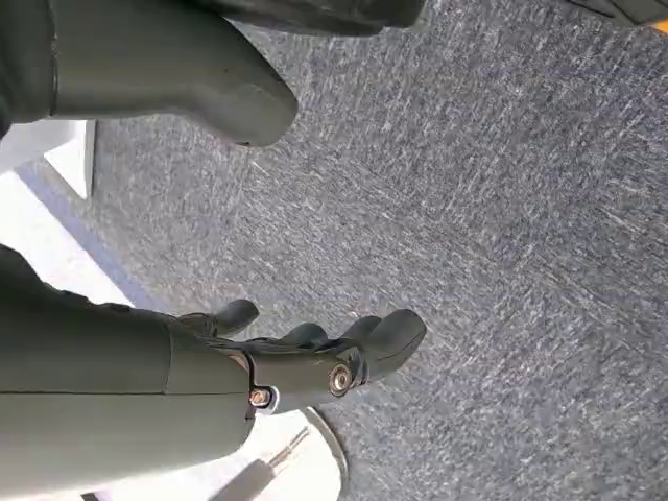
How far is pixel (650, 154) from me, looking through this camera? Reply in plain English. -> The depth is 50.8cm.
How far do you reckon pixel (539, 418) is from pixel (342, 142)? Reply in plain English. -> ~50.8cm
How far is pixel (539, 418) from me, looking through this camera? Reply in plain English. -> 67.2cm or so.
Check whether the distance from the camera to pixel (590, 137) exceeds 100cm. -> no
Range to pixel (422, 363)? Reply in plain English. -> That's 78.1cm.
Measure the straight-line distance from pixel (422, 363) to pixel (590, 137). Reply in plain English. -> Somewhere around 43.1cm.
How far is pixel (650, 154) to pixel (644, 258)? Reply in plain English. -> Around 11.7cm.
